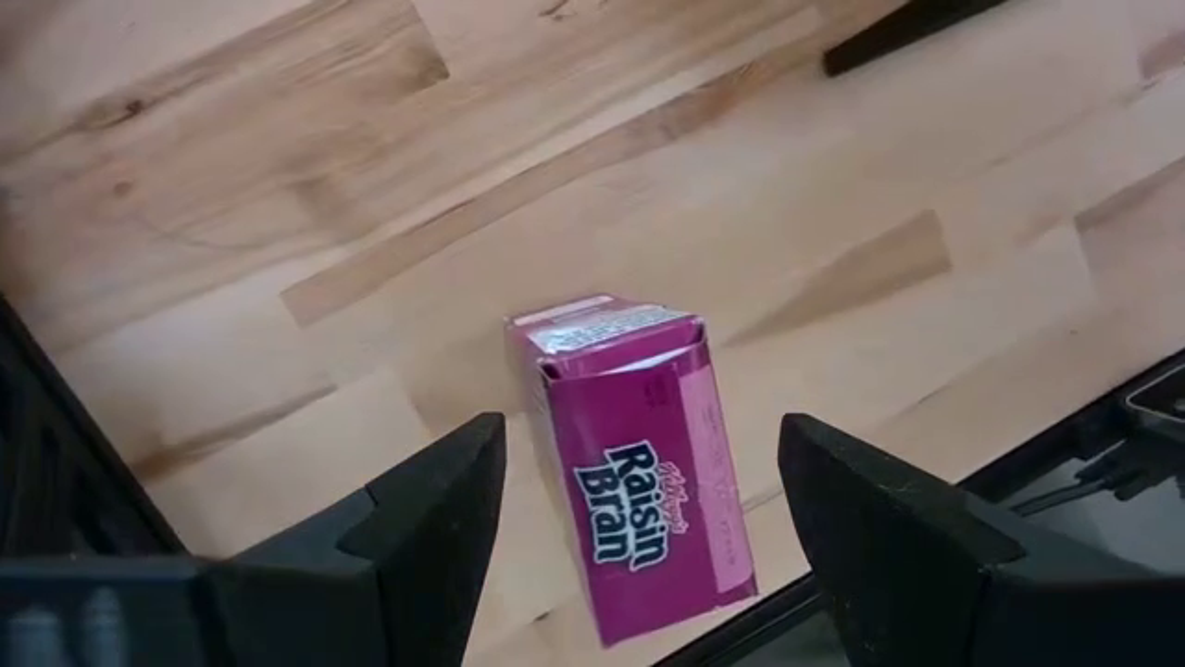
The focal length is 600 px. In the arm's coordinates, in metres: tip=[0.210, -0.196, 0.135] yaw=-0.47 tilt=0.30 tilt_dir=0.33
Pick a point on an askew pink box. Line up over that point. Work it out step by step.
Askew pink box: at (615, 362)
Going straight down, the gripper lands at: (609, 400)
Offset right in the image ≈ 0.001 m
Offset up in the image ≈ 0.009 m
Image right, in the arm's axes = (cos(yaw), sin(yaw)) = (cos(-0.47), sin(-0.47)) = (0.892, -0.453)
Image up, in the arm's axes = (-sin(yaw), cos(yaw)) = (0.453, 0.892)
Move = offset right × image right + offset up × image up = 0.001 × (0.892, -0.453) + 0.009 × (0.453, 0.892) = (0.005, 0.008) m
New position = tip + move = (0.210, -0.196) + (0.005, 0.008) = (0.215, -0.188) m
Length of the move = √(0.005² + 0.008²) = 0.009 m
Lined up to begin with (within 0.02 m)? 0.009 < 0.02, so yes
